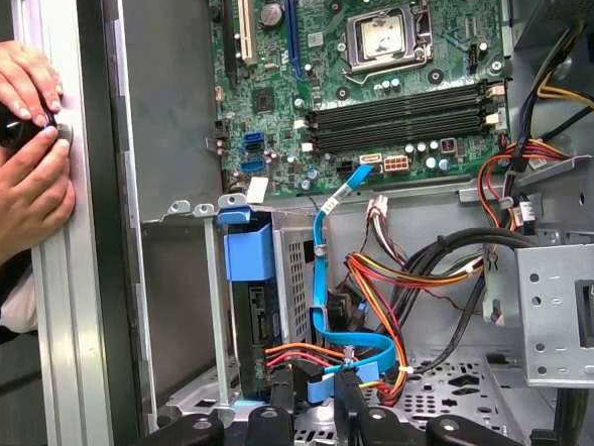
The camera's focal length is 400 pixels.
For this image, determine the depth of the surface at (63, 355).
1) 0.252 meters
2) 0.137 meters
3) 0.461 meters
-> 3
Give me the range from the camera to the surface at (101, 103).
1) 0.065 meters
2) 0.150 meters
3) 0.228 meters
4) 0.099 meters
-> 3
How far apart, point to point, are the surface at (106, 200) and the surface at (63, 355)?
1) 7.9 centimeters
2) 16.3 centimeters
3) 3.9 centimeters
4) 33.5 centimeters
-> 4
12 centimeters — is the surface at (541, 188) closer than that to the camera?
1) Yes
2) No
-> 2
